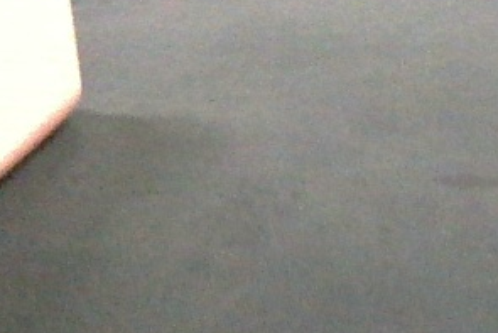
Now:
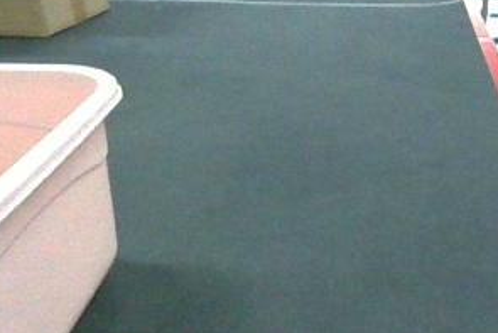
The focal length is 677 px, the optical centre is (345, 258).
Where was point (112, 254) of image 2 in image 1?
[74, 92]
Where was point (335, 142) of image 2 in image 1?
[330, 32]
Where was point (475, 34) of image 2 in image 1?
out of view
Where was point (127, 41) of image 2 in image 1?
out of view
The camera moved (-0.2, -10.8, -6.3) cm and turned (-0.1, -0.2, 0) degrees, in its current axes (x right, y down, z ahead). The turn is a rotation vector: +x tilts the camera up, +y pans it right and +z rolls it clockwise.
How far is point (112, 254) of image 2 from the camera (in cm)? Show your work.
Same point in image 1: (74, 92)
Lens distortion: small
With the camera's turn undone = (74, 92) rotated by (0.1, 0.2, 0) degrees = (77, 91)
Parallax in y = 91 − 254 = -163 px
Pixels from centre = 91 − 258 = -167 px
Depth = (focal length × move down − pixels from centre × move ahead) ÷ parallax = (677 × (-10.8) − (-167) × (-6.3)) ÷ (-163) = (-7311.6 − 1052.1) ÷ (-163) = -8363.7 ÷ (-163) = 51.3 cm
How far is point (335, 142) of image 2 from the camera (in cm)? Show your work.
Same point in image 1: (330, 32)
Lens distortion: small
With the camera's turn undone = (330, 32) rotated by (0.1, 0.2, 0) degrees = (332, 31)
Parallax in y = 31 − 142 = -111 px
Pixels from centre = 31 − 258 = -227 px
Depth = (focal length × move down − pixels from centre × move ahead) ÷ parallax = (677 × (-10.8) − (-227) × (-6.3)) ÷ (-111) = (-7311.6 − 1430.1) ÷ (-111) = -8741.7 ÷ (-111) = 78.8 cm
